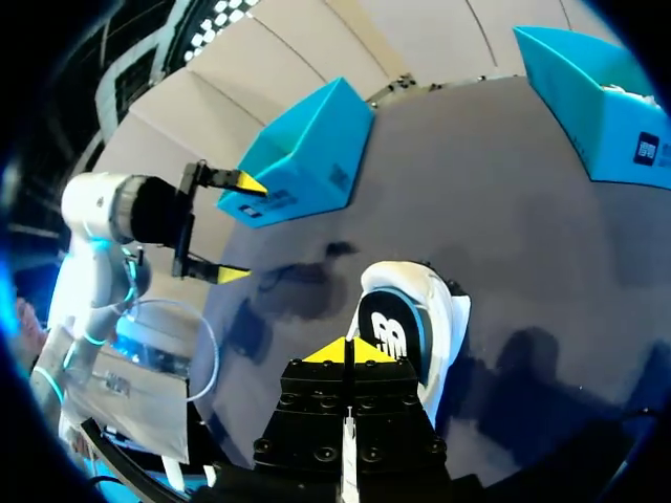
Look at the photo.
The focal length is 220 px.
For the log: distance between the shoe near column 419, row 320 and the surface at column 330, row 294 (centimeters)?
20.3
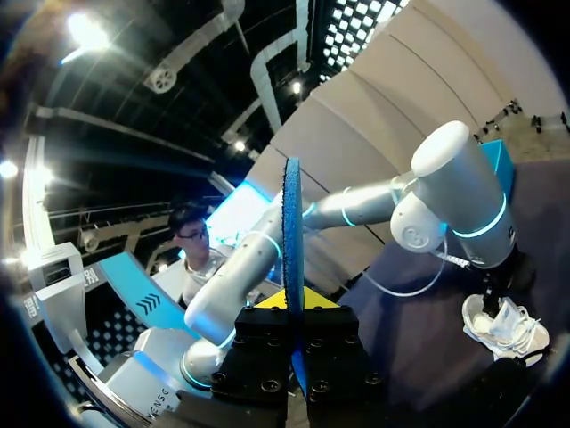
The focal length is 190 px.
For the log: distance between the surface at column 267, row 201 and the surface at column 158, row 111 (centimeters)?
466.3
